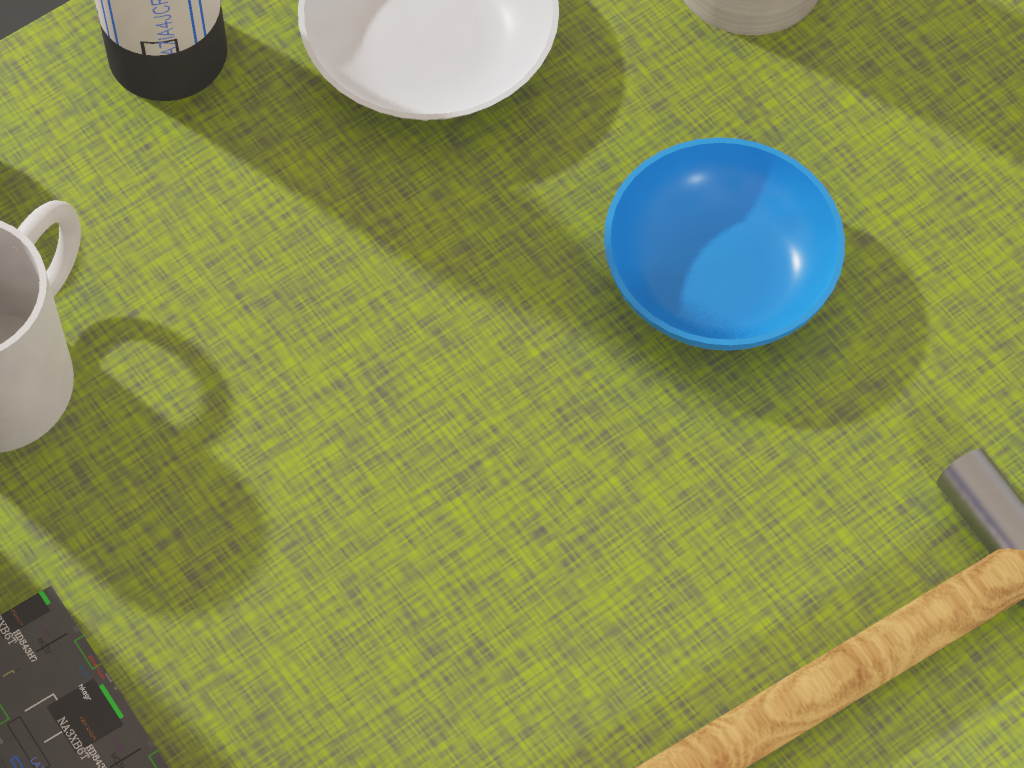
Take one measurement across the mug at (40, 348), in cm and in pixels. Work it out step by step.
Real size ≈ 10.9 cm
Edge pixels: (40, 206), (40, 436)
Apparent size = 436 - 206 = 230 px
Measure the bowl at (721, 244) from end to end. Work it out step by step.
Real size ≈ 11.2 cm
Edge pixels: (605, 244), (844, 244)
Apparent size = 844 - 605 = 239 px
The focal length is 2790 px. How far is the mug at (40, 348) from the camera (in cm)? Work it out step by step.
Depth = focal length × real size / apparent size = 2790 × 10.9 / 230 = 132.2 cm
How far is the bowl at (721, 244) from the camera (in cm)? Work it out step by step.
Depth = focal length × real size / apparent size = 2790 × 11.2 / 239 = 130.7 cm
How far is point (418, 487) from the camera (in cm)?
128.6
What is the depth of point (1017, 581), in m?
1.240
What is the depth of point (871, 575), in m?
1.266
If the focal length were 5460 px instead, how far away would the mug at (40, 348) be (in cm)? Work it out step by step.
Depth = focal length × real size / apparent size = 5460 × 10.9 / 230 = 258.8 cm
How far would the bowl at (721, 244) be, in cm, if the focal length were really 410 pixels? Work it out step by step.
Depth = focal length × real size / apparent size = 410 × 11.2 / 239 = 19.2 cm
